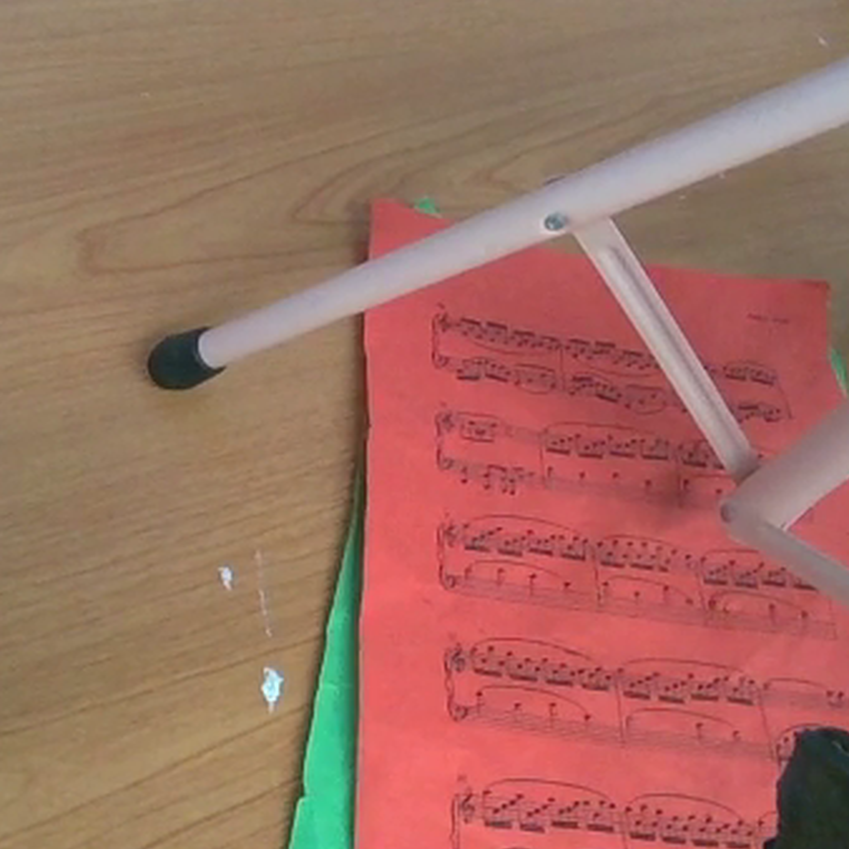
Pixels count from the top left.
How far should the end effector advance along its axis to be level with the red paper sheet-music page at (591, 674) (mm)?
About 193 mm.
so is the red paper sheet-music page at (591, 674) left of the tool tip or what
No
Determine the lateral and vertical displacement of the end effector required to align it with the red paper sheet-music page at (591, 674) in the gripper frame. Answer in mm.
Right 95 mm and down 139 mm.
